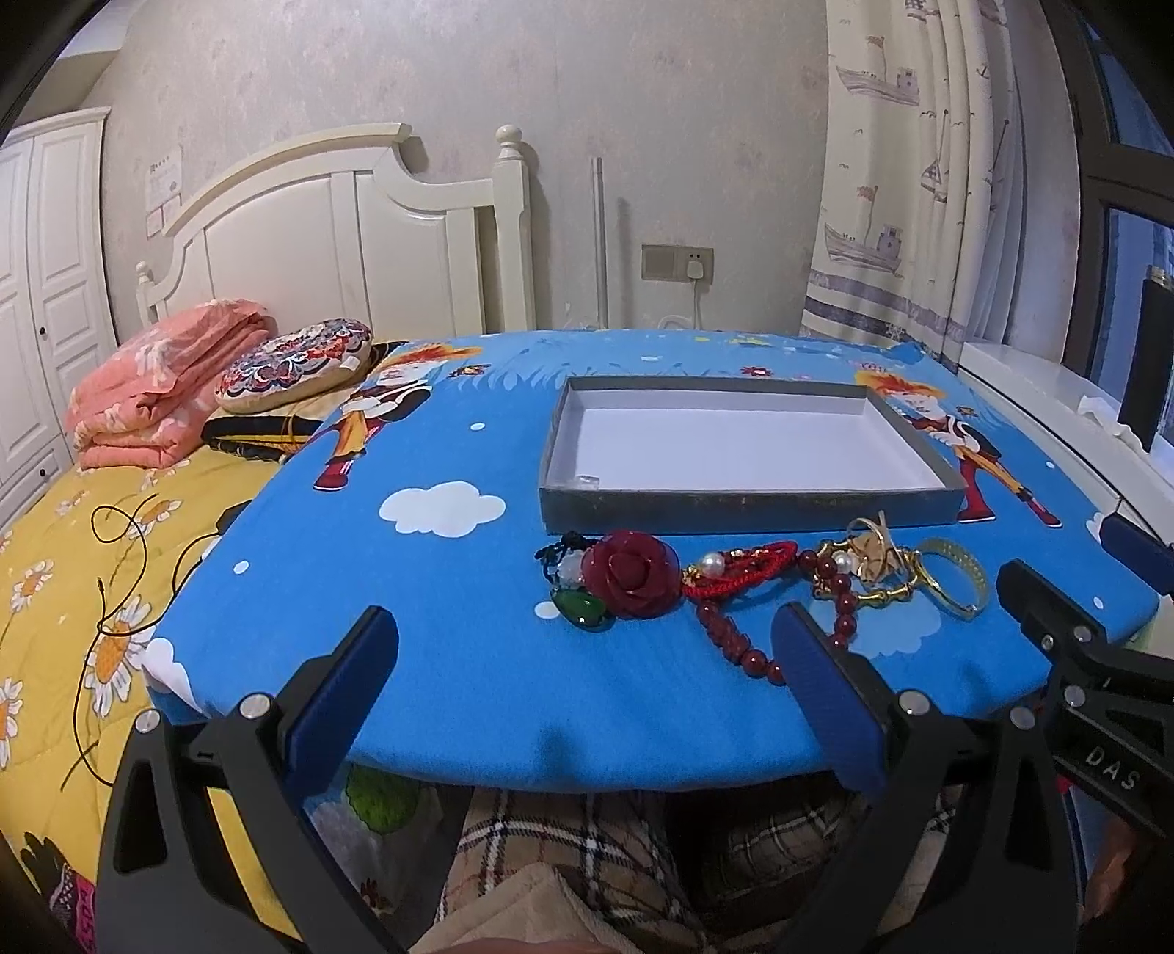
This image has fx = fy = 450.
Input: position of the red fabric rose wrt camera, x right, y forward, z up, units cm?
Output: (2.2, 20.5, -4.0)
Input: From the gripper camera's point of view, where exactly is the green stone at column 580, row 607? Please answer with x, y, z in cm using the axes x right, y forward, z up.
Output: (-0.2, 20.7, -5.8)
